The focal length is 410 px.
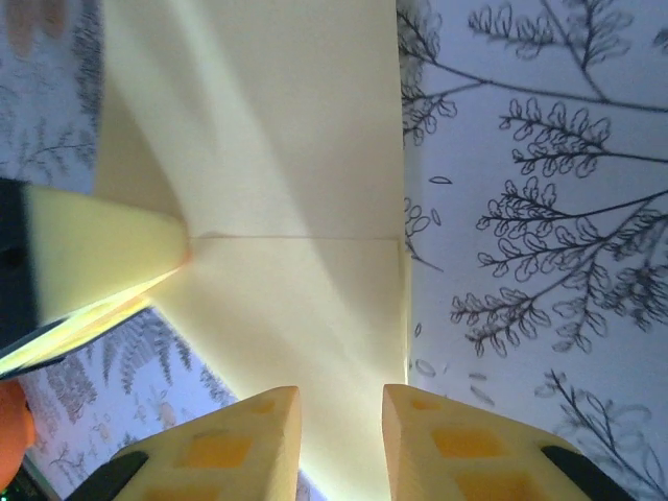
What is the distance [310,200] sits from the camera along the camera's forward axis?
4.27 inches

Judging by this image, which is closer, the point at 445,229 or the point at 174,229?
the point at 445,229

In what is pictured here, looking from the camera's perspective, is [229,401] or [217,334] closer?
[217,334]

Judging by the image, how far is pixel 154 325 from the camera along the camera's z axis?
0.570 feet

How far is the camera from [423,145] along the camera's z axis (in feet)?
0.294

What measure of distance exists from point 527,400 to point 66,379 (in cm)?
27.3

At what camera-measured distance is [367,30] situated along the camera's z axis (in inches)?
3.64

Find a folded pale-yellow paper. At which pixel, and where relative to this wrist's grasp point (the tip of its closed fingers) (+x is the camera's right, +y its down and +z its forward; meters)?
(292, 157), offset (-0.013, -0.061, 0.017)

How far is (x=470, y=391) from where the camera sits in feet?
0.305

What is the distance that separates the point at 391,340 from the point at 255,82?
7.9cm

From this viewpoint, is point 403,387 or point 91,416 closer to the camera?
point 403,387

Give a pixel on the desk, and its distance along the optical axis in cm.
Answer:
(543, 209), 7.8 cm

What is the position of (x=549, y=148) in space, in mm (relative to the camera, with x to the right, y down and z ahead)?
(40, -19, 75)

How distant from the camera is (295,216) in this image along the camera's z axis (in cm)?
11.2

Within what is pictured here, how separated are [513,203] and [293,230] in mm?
57

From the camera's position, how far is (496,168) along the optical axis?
81 mm

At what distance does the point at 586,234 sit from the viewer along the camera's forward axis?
74 millimetres

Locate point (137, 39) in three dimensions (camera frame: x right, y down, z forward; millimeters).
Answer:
(-70, -74, 142)

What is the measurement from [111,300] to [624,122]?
0.397ft
